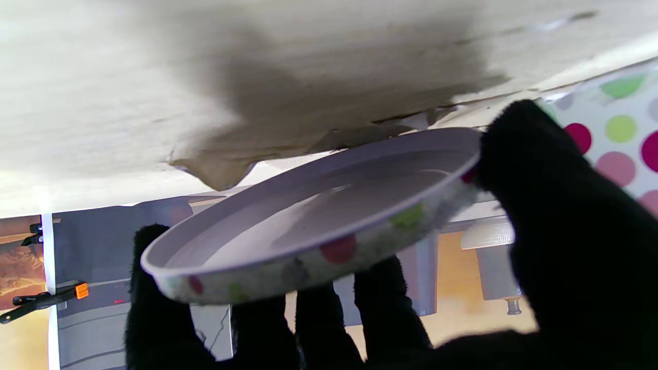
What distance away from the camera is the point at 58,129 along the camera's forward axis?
67 millimetres

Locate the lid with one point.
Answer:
[314,226]

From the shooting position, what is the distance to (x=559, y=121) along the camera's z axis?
4.33 inches

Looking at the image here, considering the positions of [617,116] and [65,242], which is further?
[65,242]

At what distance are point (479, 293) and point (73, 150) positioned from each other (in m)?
0.543

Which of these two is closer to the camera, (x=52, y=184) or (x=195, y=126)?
(x=195, y=126)

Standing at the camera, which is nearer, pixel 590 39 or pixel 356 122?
pixel 590 39

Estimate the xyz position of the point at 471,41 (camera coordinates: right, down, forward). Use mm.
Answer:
(29, -28, 54)

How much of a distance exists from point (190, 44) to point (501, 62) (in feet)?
0.229

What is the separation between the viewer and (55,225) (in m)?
0.510

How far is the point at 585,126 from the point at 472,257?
0.423 metres

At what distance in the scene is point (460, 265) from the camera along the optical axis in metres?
0.471

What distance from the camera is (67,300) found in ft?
1.709

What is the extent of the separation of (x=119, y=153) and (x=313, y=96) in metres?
0.081

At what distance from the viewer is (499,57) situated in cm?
6.5

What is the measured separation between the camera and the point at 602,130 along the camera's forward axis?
97mm

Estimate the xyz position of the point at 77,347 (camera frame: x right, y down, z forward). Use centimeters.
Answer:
(-47.4, 31.3, 53.0)

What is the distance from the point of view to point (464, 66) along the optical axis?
6.7 cm
